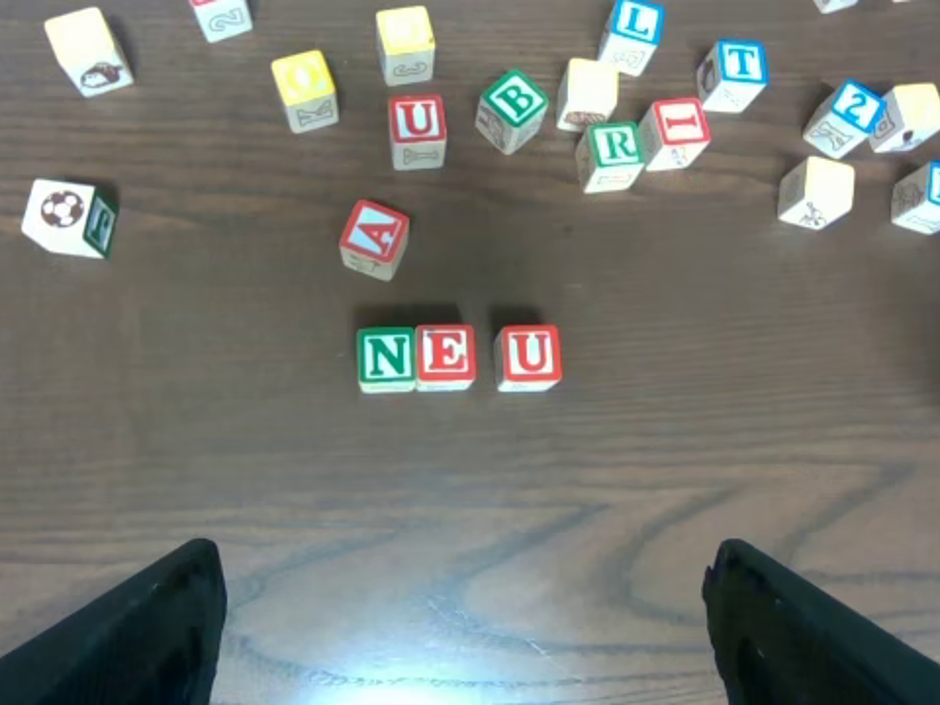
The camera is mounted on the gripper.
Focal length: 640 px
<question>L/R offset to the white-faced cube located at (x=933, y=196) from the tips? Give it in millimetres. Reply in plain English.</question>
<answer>Estimate: 287 millimetres right.</answer>
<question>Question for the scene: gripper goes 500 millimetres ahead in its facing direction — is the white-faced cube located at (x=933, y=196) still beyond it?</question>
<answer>no</answer>
